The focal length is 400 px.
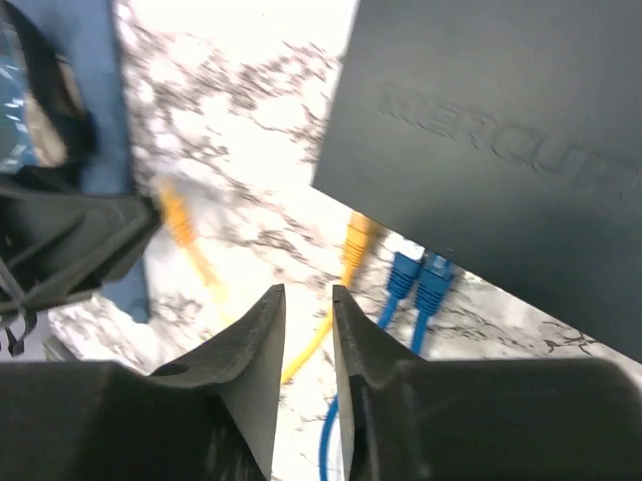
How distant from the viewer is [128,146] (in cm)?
33.3

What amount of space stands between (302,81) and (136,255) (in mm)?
152

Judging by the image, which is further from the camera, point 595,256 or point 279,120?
point 279,120

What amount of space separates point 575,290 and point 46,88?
0.424m

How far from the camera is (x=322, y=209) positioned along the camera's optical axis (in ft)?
0.730

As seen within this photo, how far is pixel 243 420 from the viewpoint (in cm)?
7.7

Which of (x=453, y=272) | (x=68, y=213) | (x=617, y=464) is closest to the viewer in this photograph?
(x=617, y=464)

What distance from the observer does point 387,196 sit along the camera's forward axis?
167 millimetres

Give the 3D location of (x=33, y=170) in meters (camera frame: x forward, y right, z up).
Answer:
(0.264, -0.197, 0.049)

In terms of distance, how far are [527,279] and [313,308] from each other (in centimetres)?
13.4

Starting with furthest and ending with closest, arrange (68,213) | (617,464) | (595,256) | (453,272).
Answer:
1. (68,213)
2. (453,272)
3. (595,256)
4. (617,464)

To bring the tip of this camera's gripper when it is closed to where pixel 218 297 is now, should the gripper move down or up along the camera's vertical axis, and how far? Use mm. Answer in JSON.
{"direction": "down", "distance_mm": 23}

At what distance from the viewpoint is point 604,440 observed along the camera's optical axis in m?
0.029

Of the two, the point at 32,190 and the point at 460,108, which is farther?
the point at 32,190

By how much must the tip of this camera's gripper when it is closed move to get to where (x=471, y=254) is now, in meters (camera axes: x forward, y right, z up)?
(0.001, 0.063, 0.015)

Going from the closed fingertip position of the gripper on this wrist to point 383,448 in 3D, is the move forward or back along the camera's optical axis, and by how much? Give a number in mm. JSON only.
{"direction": "back", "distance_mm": 99}

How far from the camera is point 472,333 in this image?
0.185 meters

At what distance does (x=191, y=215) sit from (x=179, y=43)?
0.121 metres

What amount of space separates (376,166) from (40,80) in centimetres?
34.1

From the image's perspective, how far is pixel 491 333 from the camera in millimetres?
179

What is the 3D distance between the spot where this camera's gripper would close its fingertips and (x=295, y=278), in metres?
0.100

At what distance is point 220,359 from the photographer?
81 mm

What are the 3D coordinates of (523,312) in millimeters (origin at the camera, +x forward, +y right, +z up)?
(169, 86, -30)

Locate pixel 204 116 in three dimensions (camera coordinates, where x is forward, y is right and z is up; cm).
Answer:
(26.5, -8.1, 8.5)

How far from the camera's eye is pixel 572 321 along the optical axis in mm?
135

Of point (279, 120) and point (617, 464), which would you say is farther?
point (279, 120)

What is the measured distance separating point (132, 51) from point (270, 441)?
0.999 ft
